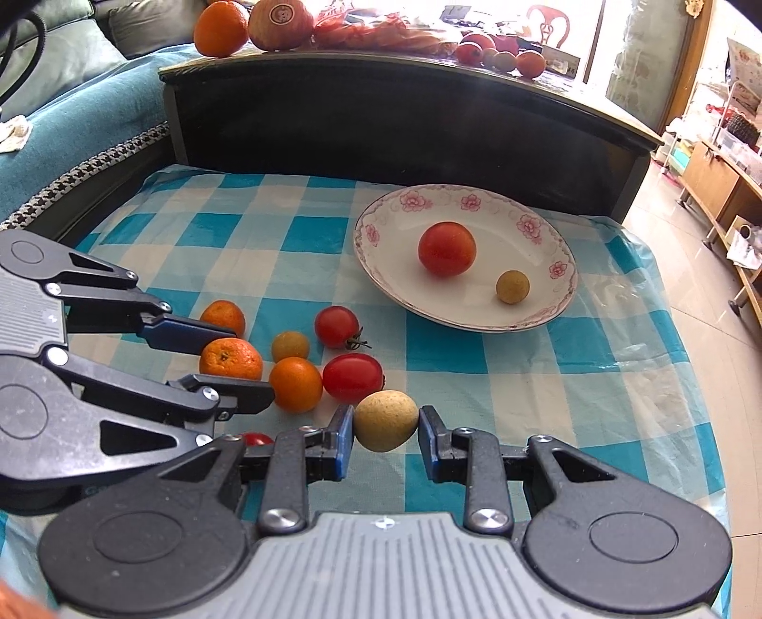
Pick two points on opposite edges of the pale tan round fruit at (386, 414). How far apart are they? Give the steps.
True size ≈ 2.4 cm
Endpoints: (386, 390), (386, 452)
Size in the image = 452 − 390 = 62 px
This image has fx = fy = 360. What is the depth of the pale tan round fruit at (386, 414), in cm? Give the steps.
Distance from the camera = focal length × true size / size in the image = 360 × 2.4 / 62 = 13.9 cm
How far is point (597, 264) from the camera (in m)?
0.30
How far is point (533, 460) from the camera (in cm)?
8.0
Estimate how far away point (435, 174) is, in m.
0.35
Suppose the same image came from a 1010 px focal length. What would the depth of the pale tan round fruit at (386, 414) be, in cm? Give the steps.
Distance from the camera = focal length × true size / size in the image = 1010 × 2.4 / 62 = 39.1 cm
